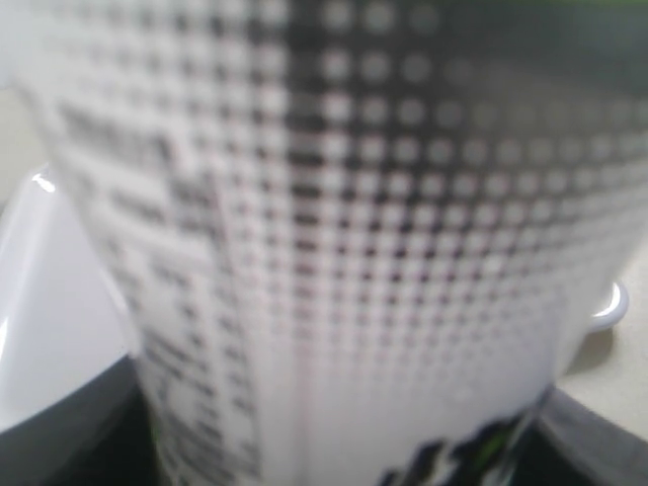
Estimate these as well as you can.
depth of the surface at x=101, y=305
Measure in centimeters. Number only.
19.1

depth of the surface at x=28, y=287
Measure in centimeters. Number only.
19.6

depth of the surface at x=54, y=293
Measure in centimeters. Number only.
19.4

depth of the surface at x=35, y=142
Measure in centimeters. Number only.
30.7

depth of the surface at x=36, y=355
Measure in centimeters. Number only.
16.8

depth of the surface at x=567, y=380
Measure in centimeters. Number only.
17.4

